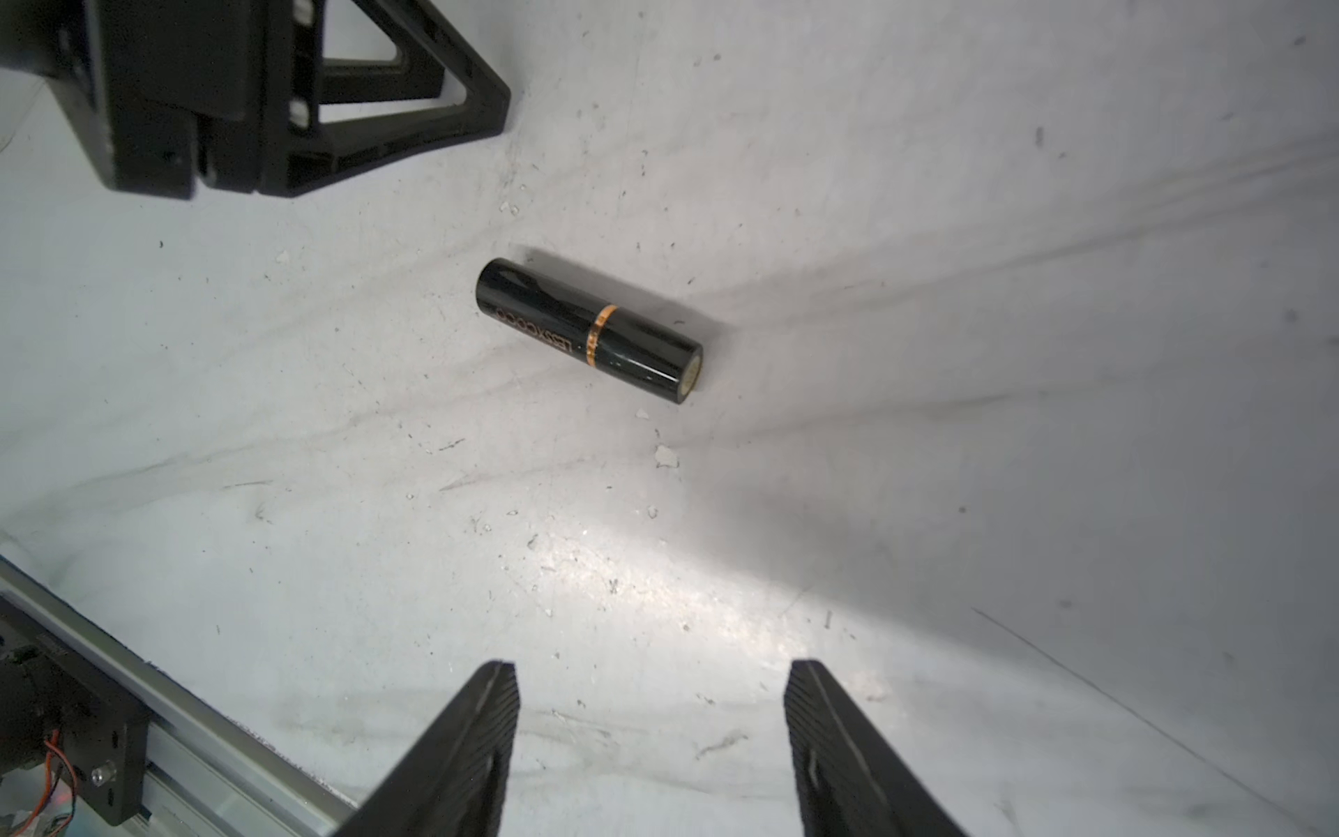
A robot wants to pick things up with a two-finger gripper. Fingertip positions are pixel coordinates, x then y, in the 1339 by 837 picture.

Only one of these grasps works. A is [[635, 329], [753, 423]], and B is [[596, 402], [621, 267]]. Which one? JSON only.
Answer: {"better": "B", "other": "finger_hits_object"}

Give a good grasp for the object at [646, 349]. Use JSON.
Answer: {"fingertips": [[571, 389], [613, 264]]}

